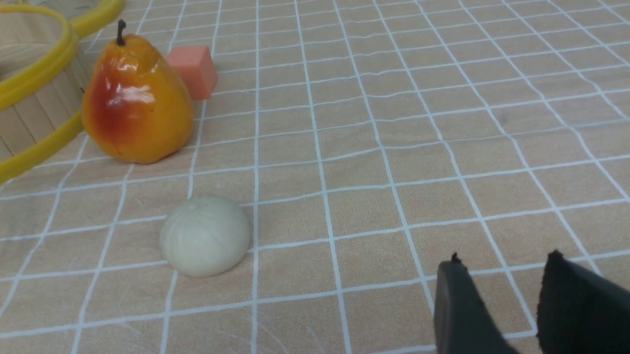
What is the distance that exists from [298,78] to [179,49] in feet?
0.372

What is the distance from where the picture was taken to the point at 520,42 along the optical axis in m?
0.448

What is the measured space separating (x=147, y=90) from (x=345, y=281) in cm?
19.1

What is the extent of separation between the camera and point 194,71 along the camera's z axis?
40.6cm

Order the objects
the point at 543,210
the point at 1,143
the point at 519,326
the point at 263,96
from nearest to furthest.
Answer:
1. the point at 519,326
2. the point at 543,210
3. the point at 1,143
4. the point at 263,96

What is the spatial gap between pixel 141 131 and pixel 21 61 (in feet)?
0.762

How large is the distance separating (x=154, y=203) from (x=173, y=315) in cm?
9.9

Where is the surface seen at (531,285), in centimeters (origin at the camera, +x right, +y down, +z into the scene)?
(11.9, 6.0, 24.5)

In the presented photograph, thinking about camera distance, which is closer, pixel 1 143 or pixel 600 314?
pixel 600 314

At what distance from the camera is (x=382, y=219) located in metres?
0.290

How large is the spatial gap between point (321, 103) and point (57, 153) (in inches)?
8.89

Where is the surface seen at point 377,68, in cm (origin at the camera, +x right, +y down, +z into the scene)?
(6.1, -10.6, 43.8)

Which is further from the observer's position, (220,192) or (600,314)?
(220,192)

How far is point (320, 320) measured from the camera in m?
0.242

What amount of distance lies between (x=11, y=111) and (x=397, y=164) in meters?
0.291

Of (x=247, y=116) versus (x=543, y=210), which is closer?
(x=543, y=210)

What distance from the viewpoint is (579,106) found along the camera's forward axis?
0.360 m

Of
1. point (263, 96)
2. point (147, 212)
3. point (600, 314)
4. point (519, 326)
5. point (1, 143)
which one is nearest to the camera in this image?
point (600, 314)

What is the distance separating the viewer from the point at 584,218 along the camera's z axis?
0.904 ft

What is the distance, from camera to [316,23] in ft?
1.738

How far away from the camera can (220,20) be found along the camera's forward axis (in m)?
0.561

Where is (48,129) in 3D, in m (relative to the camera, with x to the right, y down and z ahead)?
(-0.217, -0.039, 0.375)

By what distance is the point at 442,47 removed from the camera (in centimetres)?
45.6
